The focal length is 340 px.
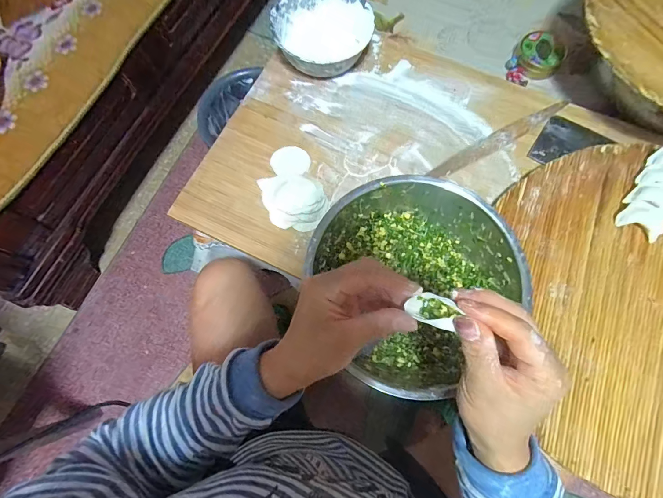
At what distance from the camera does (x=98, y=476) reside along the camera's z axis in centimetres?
25.4

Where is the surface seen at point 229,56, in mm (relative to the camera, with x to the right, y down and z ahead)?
(-370, -694, 1221)

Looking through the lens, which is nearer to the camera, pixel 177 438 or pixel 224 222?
pixel 177 438

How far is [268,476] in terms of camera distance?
10.09 inches

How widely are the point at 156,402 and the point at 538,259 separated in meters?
0.484

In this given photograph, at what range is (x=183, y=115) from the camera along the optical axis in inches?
42.95

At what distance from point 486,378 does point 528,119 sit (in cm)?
45.2

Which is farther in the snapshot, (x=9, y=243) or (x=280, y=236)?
(x=9, y=243)

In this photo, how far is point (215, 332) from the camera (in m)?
0.512

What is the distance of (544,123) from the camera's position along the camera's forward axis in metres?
0.535

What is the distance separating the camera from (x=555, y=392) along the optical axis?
0.221 m

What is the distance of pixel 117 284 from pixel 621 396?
1124 millimetres

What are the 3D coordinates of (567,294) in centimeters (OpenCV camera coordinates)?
(31.4, 6.0, 44.9)

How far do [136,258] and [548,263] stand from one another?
1.020m

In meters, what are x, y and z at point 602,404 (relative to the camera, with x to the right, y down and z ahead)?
(0.333, 0.190, 0.414)

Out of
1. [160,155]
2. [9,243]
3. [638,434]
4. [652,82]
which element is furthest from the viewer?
[160,155]

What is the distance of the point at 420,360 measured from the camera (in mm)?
410

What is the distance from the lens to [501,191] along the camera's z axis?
50.7cm

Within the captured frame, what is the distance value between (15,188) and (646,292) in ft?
3.601

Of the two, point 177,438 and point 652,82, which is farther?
point 652,82

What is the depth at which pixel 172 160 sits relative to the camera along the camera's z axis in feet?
3.643

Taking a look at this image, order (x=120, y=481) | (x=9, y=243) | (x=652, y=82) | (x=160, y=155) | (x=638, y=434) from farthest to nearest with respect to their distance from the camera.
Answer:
(x=160, y=155) > (x=9, y=243) > (x=652, y=82) > (x=638, y=434) > (x=120, y=481)

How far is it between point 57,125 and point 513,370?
936 millimetres
